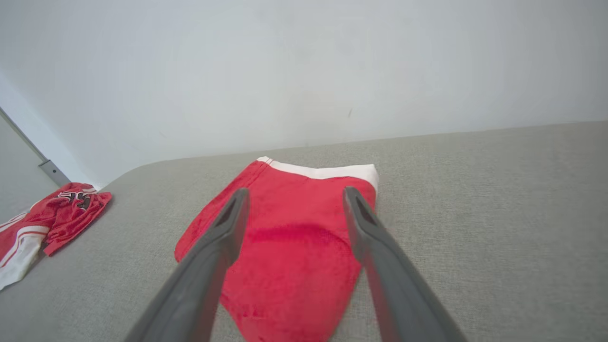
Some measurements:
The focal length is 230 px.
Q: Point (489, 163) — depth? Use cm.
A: 27.0
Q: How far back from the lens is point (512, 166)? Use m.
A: 0.255
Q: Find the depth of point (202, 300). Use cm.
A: 6.2
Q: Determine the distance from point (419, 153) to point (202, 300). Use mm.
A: 333
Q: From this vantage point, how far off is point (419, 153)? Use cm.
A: 32.3
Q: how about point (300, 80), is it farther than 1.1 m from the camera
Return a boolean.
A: False
